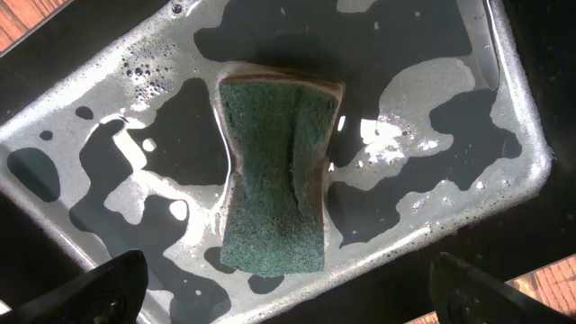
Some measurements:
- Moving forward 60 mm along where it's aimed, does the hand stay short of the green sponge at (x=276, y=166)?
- No
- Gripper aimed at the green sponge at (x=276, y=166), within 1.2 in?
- Yes
